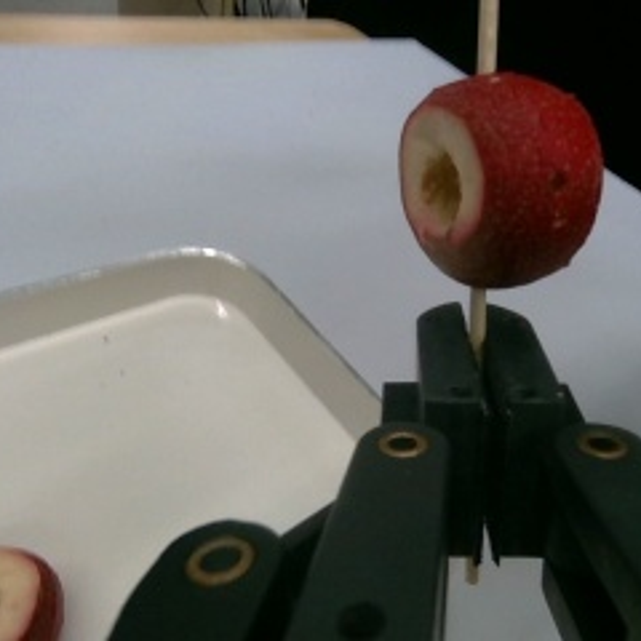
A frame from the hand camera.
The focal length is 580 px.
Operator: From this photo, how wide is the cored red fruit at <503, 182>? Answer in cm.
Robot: around 3.0 centimetres
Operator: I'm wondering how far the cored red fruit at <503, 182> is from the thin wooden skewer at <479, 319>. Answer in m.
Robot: around 0.024 metres
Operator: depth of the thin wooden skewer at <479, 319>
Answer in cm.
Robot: around 9.1 centimetres
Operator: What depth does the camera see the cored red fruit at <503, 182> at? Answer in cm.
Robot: around 7.5 centimetres
